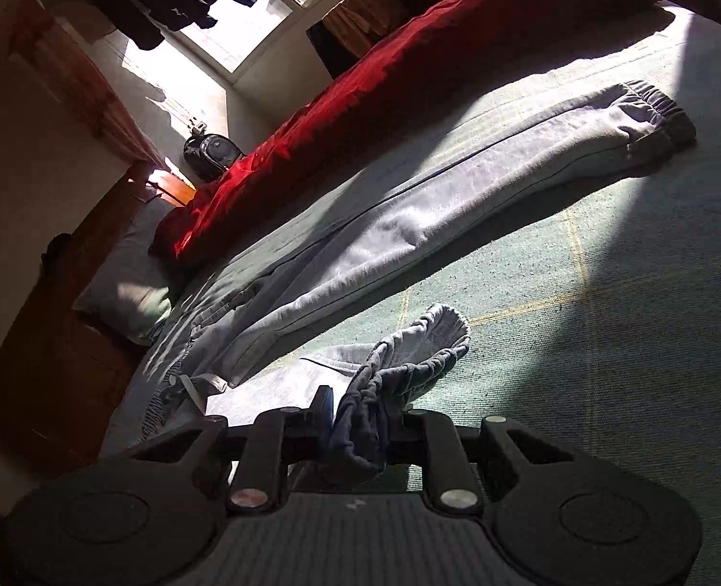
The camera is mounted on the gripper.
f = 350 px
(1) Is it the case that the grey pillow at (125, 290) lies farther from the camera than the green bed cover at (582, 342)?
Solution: Yep
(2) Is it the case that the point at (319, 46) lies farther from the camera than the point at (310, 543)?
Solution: Yep
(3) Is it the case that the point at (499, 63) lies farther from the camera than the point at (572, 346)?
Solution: Yep
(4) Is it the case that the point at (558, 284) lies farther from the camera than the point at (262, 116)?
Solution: Nope
